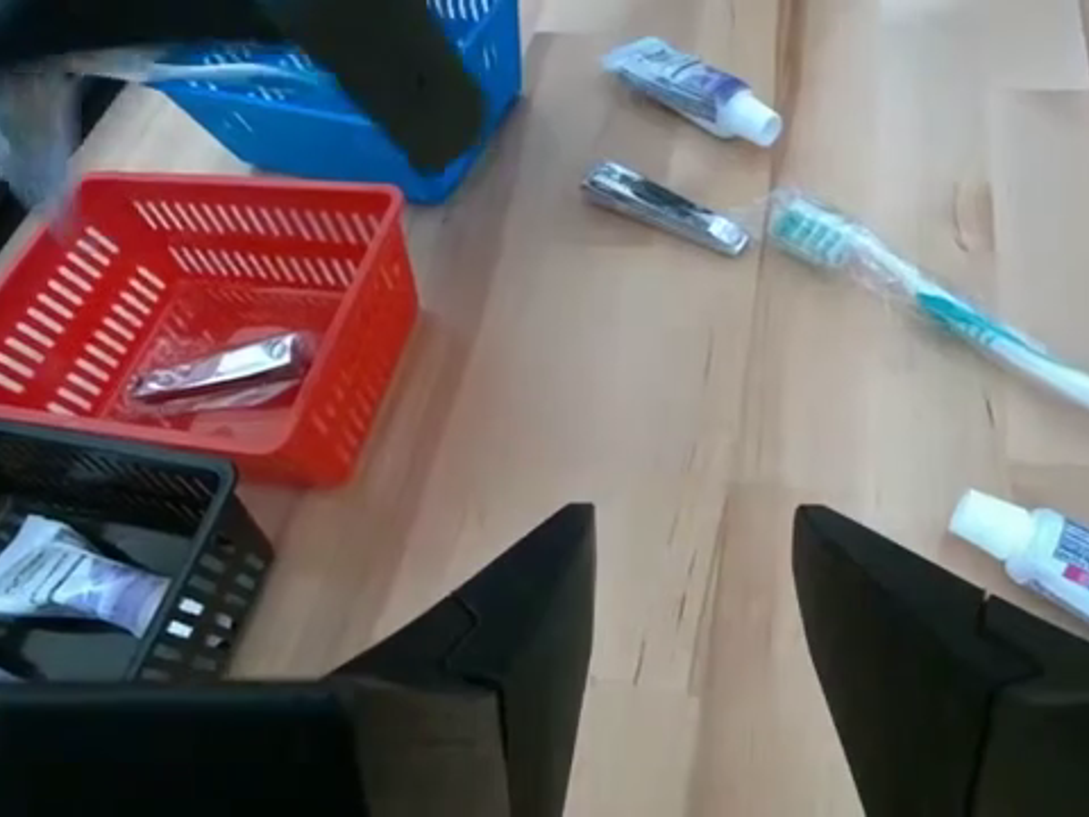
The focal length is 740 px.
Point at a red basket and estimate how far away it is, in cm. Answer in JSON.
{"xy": [175, 298], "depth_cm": 33.2}
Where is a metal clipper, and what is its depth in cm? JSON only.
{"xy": [221, 368], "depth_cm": 30.0}
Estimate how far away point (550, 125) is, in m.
0.362
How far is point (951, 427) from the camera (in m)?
0.256
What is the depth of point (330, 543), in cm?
26.6
